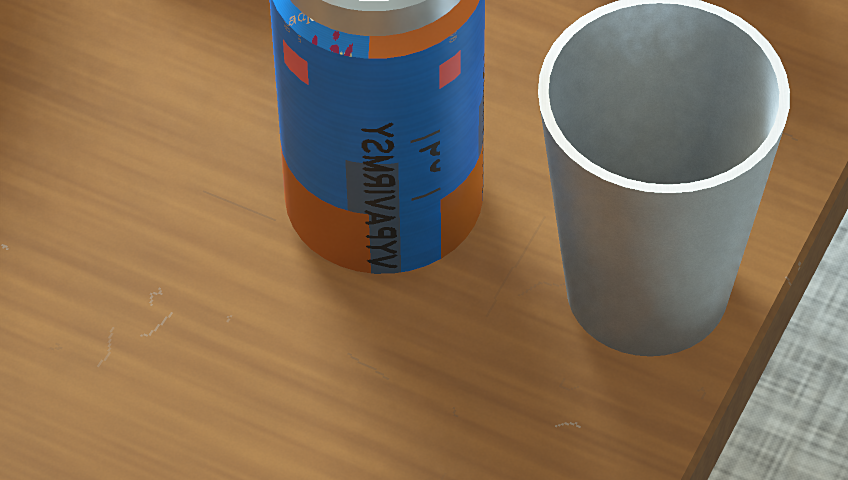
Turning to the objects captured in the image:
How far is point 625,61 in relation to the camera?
951 mm

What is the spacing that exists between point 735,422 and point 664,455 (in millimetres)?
45

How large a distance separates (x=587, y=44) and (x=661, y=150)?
5.9 centimetres

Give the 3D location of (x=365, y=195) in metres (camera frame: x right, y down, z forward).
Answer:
(-0.018, -0.013, 0.961)

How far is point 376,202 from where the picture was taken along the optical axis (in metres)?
0.964

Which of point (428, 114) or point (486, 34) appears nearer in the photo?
point (428, 114)

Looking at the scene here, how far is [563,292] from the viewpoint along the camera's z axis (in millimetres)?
997

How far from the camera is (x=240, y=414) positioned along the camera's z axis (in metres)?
0.972

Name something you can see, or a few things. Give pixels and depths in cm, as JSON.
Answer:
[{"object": "cup", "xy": [658, 127], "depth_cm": 97.4}]

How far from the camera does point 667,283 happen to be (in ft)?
3.090

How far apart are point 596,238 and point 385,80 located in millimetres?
78

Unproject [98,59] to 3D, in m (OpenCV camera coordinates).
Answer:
(-0.107, -0.060, 1.053)

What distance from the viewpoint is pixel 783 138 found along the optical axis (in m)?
1.031

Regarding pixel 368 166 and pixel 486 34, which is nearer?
pixel 368 166

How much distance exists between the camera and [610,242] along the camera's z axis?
92.8 cm

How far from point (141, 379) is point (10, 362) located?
41mm

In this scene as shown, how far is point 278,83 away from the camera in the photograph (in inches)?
37.49
